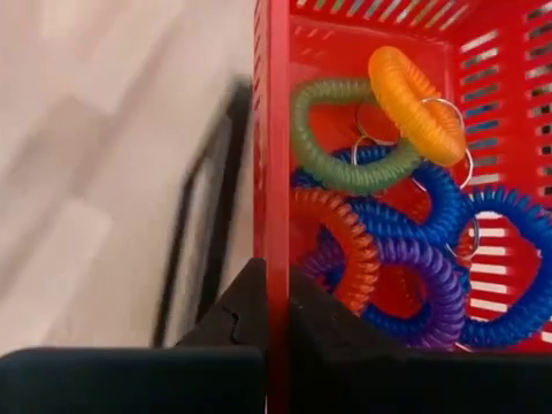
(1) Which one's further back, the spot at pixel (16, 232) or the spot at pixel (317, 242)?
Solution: I'd go with the spot at pixel (16, 232).
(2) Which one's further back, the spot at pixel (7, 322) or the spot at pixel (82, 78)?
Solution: I'd go with the spot at pixel (82, 78).
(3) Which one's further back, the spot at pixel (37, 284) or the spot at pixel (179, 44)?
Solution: I'd go with the spot at pixel (179, 44).
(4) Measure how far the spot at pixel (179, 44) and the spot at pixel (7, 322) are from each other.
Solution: Roughly 0.288 metres in a straight line.
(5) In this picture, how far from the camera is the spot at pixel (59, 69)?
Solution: Its depth is about 0.305 metres.
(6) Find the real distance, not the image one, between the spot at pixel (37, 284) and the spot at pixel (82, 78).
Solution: They're about 0.180 metres apart.
